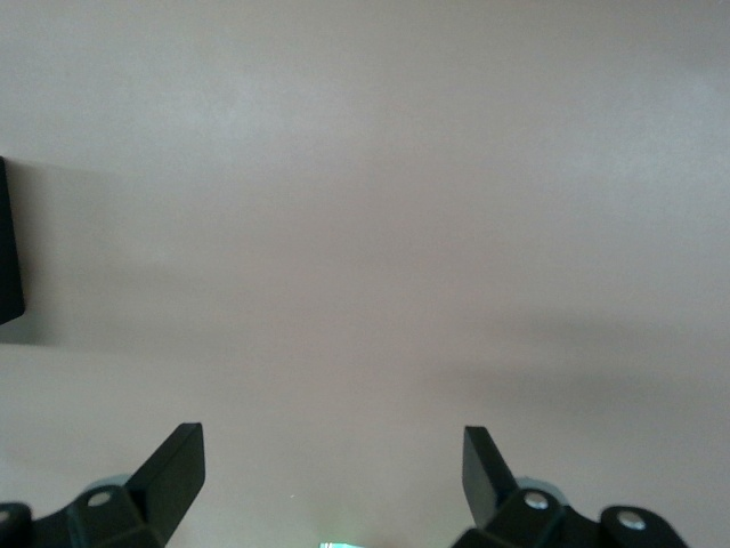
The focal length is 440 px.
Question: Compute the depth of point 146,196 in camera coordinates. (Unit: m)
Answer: 0.585 meters

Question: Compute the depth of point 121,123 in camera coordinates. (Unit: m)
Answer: 0.570 meters

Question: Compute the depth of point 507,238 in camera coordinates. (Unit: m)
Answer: 0.552 meters

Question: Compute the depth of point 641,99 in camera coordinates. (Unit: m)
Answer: 0.509 meters

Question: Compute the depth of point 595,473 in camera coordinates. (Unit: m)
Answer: 0.600 meters

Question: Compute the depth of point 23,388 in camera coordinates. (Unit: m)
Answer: 0.658 meters

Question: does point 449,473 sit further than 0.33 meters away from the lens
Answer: yes

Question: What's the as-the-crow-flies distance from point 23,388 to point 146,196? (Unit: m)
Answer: 0.362 meters

